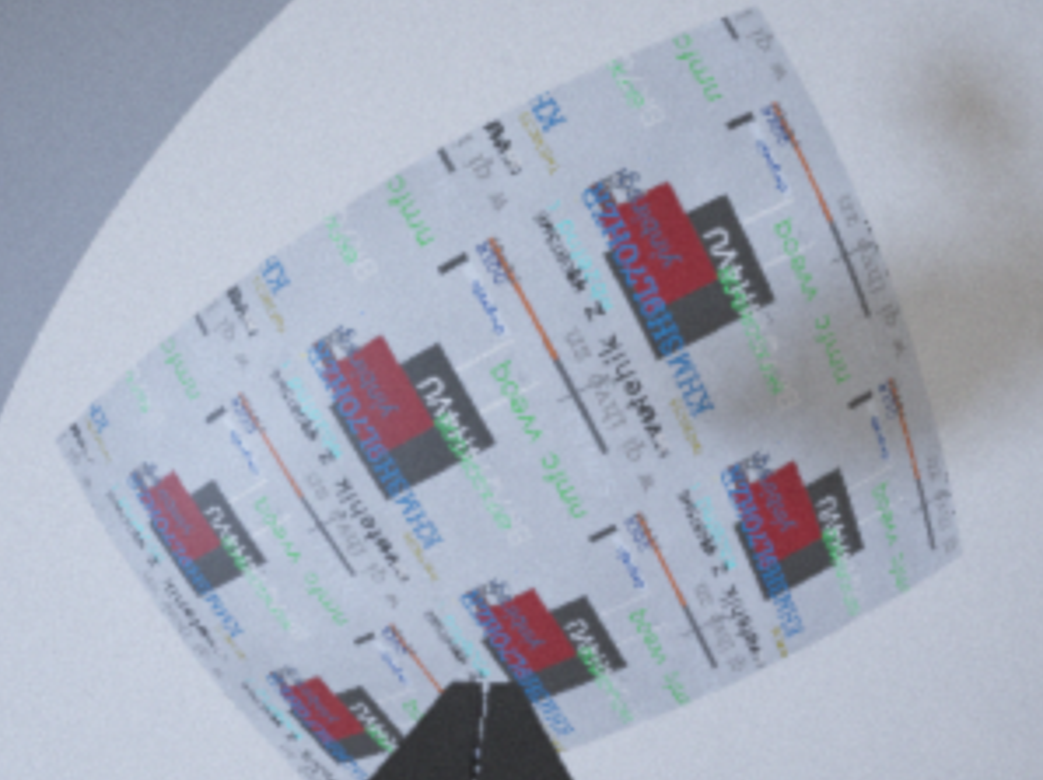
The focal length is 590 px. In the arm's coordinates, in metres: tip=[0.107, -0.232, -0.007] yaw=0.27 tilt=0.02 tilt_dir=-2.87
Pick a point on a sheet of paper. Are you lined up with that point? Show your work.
Sheet of paper: at (537, 421)
Spot straight below the gripper: (514, 503)
Offset right in the picture ≈ 0.007 m
Offset up in the picture ≈ 0.026 m
Picture right, in the arm's axes = (cos(yaw), sin(yaw)) = (cos(0.27), sin(0.27)) = (0.964, 0.267)
Picture up, in the arm's axes = (-sin(yaw), cos(yaw)) = (-0.267, 0.964)
Move = offset right × picture right + offset up × picture up = 0.007 × (0.964, 0.267) + 0.026 × (-0.267, 0.964) = (0.000, 0.027) m
Goal = tip + move = (0.107, -0.232) + (0.000, 0.027) = (0.107, -0.205) m
Distance to move = √(0.000² + 0.027²) = 0.027 m
Lined up (within 0.02 m)? 0.027 ≥ 0.02, so no
